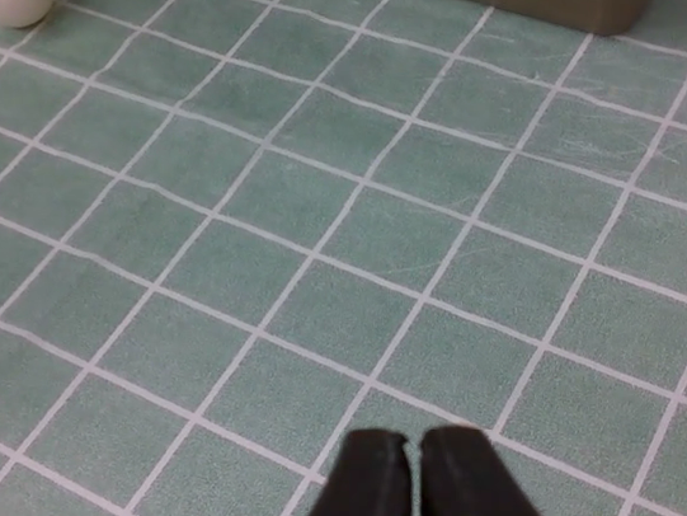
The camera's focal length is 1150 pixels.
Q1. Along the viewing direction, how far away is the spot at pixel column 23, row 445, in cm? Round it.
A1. 42

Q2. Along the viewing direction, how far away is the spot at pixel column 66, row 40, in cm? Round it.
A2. 56

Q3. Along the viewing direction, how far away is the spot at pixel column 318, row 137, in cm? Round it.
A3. 49

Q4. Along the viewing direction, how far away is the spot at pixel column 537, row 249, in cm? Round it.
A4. 44

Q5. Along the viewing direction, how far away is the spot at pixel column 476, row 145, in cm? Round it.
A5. 47

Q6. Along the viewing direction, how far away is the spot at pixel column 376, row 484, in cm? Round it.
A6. 10

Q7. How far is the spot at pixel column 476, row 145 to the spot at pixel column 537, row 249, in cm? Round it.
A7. 6

